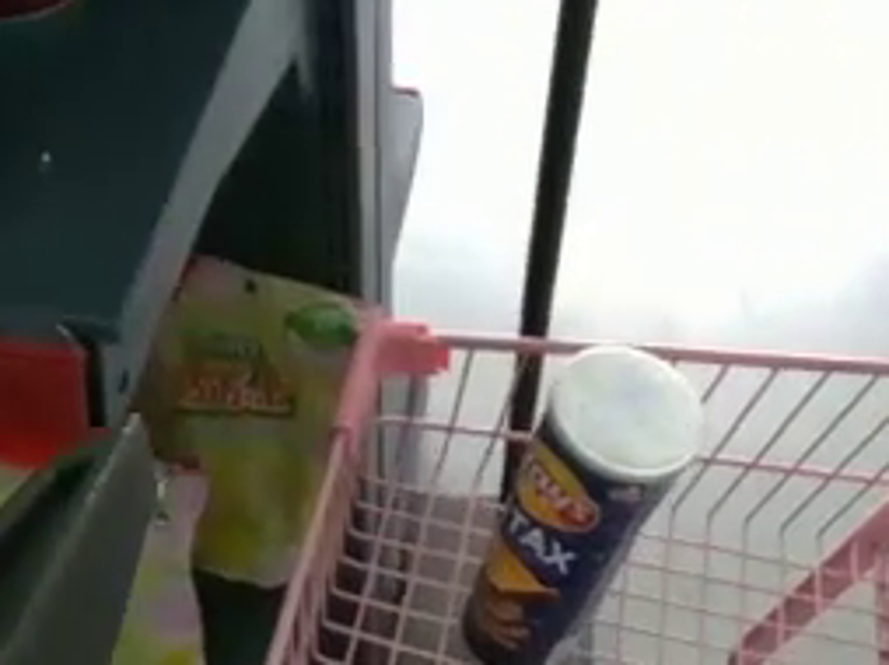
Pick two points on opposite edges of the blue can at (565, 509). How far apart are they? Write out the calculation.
Real span ~ 5.9 cm
Opposite edges: (511, 487), (631, 536)
Span in pixels = sqrt((631 - 511)**2 + (536 - 487)**2) = 130 px
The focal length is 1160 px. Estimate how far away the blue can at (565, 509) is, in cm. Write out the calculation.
Depth = focal length * real span / span in pixels = 1160 * 5.9 / 130 = 52.6 cm
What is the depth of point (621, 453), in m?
0.475
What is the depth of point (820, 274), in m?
1.791
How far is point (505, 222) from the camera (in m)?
1.757
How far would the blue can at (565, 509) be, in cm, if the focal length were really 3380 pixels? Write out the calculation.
Depth = focal length * real span / span in pixels = 3380 * 5.9 / 130 = 153.4 cm
